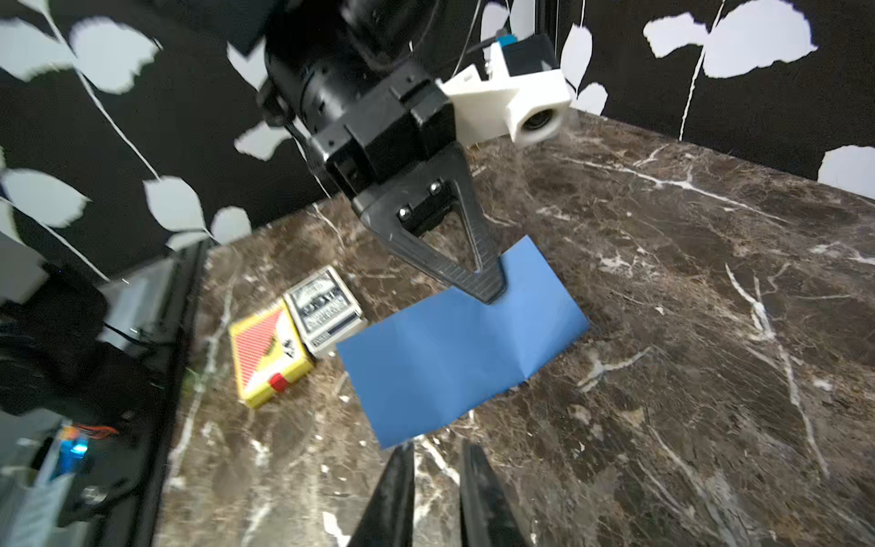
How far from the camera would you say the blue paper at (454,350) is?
15.4 centimetres
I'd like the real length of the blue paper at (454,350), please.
11.4 centimetres
